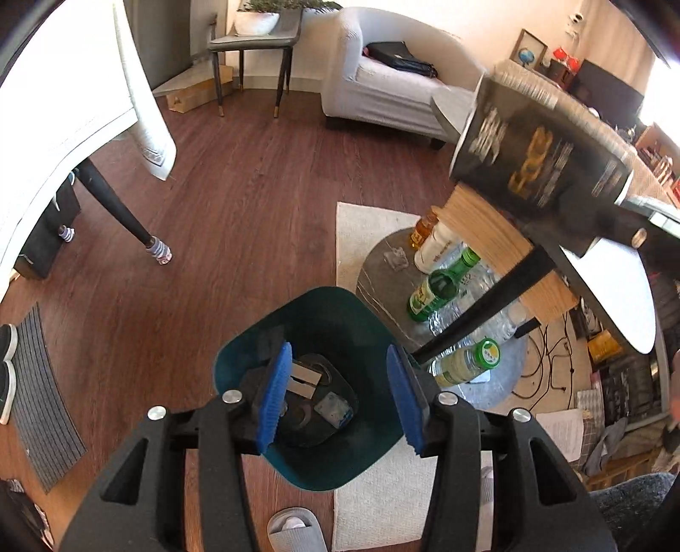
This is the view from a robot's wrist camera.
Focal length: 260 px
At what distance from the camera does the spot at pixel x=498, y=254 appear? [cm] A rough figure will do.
Depth: 33 cm.
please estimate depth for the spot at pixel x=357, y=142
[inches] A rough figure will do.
Looks like 43 in.
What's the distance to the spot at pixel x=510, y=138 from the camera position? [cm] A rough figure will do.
Roughly 7 cm.
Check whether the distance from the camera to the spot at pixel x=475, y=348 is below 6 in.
nope
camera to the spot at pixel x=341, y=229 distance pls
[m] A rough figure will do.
Looks like 0.80 m.
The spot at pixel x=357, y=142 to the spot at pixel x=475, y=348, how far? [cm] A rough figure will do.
Estimated: 105 cm.
